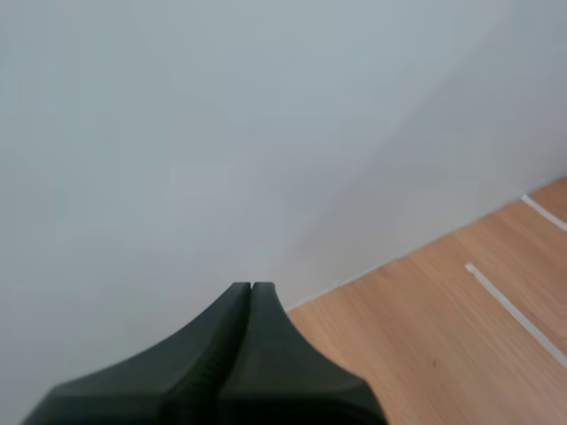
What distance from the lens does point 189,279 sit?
0.323 m

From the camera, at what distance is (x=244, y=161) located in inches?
10.07

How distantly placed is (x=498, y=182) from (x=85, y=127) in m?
0.497

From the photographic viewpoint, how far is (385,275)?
1.711ft

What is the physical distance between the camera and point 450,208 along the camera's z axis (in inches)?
18.21

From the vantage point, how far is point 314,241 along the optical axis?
37.1 centimetres

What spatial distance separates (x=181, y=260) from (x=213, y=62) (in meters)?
0.173

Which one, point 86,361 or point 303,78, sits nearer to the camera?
point 303,78

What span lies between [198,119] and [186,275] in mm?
161

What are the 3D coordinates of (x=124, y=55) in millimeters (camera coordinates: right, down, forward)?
(-84, -79, 173)

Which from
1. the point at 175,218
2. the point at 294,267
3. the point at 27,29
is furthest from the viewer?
the point at 294,267

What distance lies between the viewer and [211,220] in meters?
0.282

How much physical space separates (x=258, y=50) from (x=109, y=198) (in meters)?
0.134

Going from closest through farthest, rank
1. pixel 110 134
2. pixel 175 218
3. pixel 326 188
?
pixel 110 134
pixel 175 218
pixel 326 188

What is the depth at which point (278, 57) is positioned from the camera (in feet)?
0.695

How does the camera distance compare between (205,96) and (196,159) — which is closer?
(205,96)

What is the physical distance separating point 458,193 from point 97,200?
0.408 m

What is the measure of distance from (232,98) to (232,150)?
3.9 centimetres

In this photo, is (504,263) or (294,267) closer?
(294,267)

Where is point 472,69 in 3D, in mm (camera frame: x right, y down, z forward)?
(159, -123, 296)

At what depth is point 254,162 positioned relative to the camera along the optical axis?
26.1cm

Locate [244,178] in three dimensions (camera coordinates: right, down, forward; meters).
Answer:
(-0.035, -0.025, 0.267)

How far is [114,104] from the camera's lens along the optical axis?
0.612 feet
